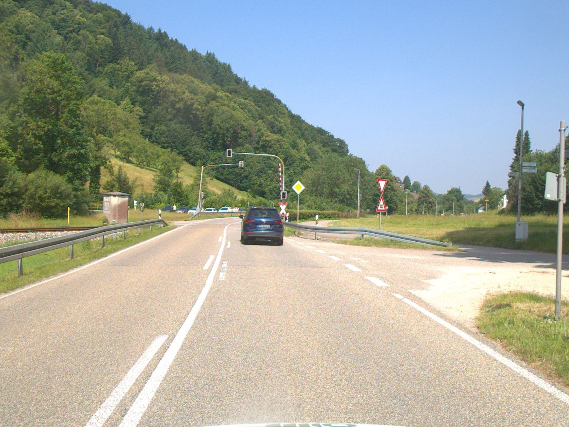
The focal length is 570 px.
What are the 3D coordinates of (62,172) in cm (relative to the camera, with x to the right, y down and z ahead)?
(-2617, -460, 6737)

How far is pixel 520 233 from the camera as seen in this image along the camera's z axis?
25741mm

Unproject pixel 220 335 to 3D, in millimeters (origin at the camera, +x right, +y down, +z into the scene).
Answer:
(-790, 1436, 7117)

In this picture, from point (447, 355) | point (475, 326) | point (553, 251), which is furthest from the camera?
point (553, 251)

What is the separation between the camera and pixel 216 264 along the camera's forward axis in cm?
1607

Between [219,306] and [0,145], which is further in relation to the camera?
[0,145]

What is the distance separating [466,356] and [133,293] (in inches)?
251

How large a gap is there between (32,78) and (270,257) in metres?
49.3

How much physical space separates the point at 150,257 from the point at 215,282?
6.36 m

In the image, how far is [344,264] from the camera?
55.8ft

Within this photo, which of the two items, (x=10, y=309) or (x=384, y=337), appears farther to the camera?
(x=10, y=309)

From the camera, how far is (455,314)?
912 cm

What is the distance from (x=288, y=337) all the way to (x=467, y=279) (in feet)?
28.4

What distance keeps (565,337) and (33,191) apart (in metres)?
54.5

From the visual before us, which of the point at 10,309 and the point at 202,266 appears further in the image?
the point at 202,266

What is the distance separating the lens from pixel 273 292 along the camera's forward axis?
35.3 ft

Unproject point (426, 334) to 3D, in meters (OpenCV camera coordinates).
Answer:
(1.80, 1.46, 7.31)

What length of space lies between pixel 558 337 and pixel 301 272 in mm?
8547

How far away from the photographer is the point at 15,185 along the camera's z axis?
53.8 m

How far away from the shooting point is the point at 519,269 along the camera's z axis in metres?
16.7

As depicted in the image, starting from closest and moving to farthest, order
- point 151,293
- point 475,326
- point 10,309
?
point 475,326, point 10,309, point 151,293

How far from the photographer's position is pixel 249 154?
4874 cm

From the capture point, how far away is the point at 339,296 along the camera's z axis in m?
10.5
